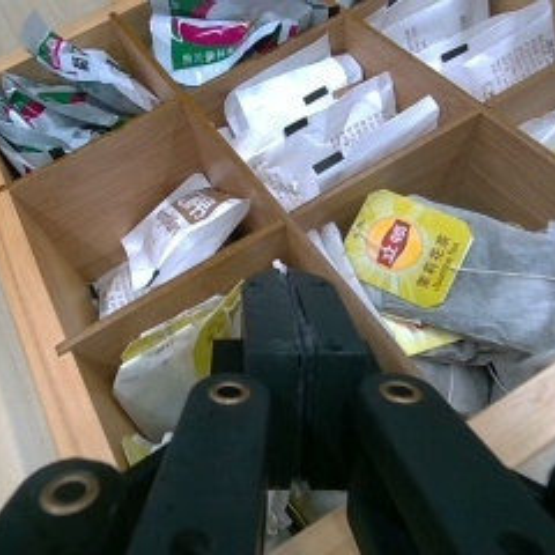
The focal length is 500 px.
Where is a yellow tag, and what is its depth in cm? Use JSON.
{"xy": [408, 241], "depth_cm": 14.3}
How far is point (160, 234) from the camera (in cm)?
17.6
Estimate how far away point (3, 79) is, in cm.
20.4
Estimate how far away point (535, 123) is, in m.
0.16
